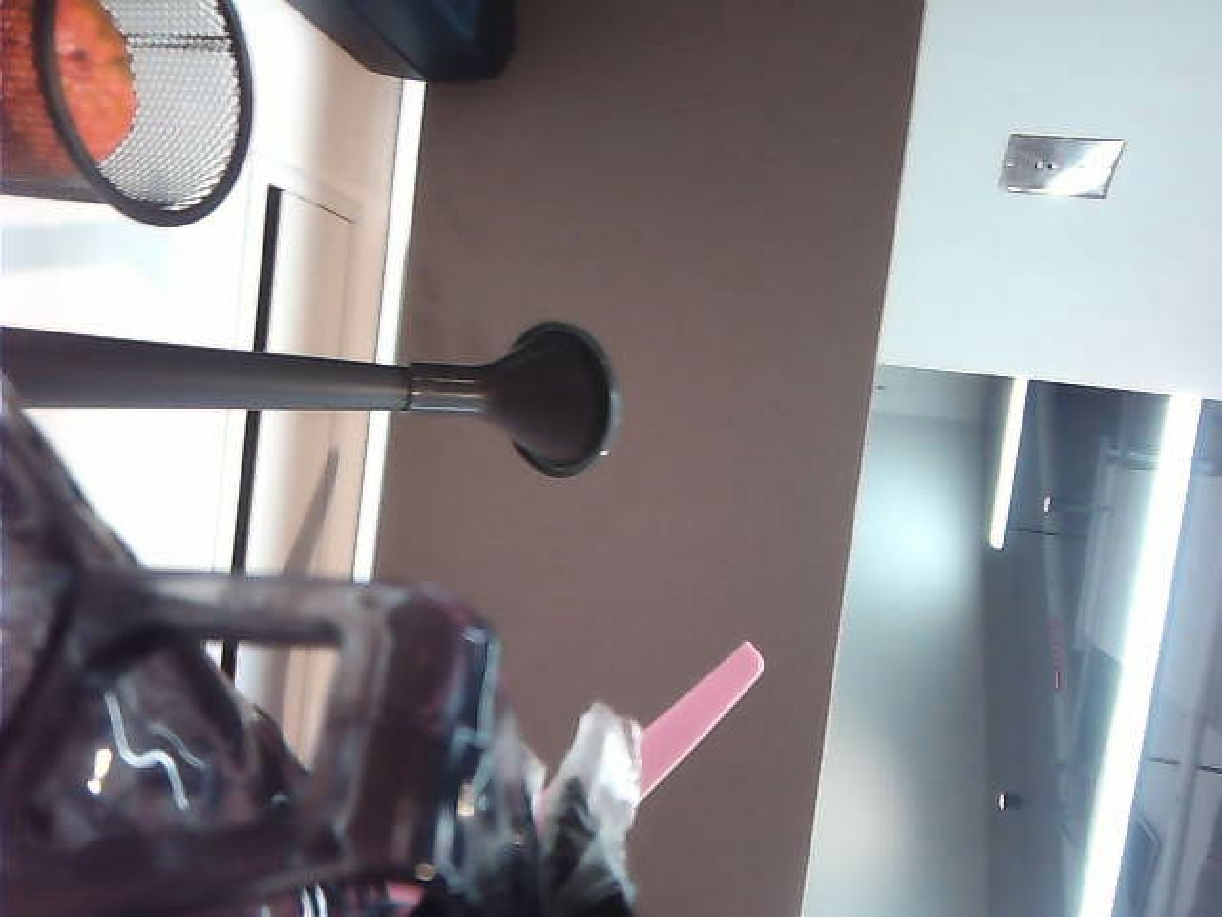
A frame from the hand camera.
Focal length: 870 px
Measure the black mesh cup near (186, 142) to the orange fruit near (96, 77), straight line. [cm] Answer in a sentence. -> Between the black mesh cup near (186, 142) and the orange fruit near (96, 77), the distance is 3.6 cm.
